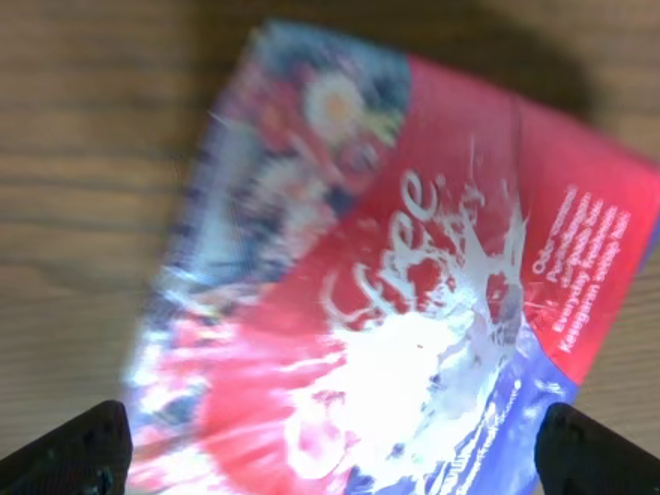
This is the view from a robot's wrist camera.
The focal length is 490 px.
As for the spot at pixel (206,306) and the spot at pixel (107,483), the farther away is the spot at pixel (206,306).
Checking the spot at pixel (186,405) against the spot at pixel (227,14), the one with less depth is the spot at pixel (186,405).
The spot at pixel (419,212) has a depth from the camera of 11 cm.
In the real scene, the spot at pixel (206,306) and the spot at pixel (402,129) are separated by 6 cm, point to point.
